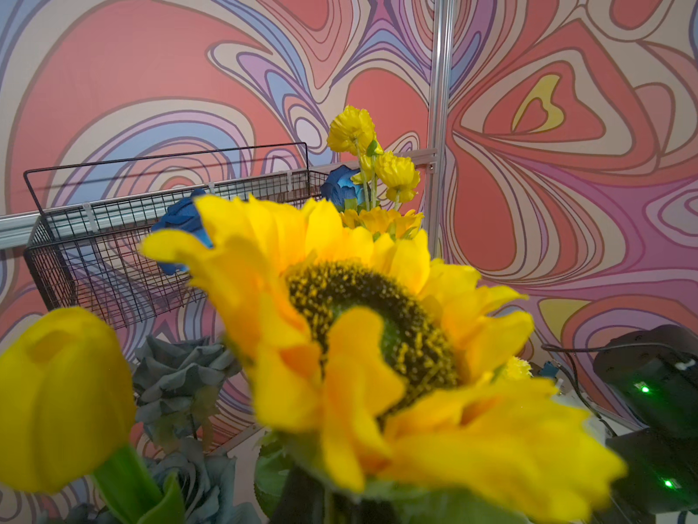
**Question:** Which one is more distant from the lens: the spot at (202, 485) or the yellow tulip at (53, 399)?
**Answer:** The more distant is the spot at (202, 485).

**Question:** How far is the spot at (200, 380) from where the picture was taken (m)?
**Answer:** Its depth is about 0.171 metres.

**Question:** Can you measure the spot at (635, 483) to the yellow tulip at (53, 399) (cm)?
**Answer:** Straight line: 42.7 centimetres.

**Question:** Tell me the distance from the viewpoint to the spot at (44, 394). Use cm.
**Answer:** Somewhere near 6.7 centimetres.

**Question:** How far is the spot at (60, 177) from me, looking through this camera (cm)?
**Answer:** 34.3 centimetres from the camera.

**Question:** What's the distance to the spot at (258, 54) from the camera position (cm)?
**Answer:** 46.7 centimetres or so.

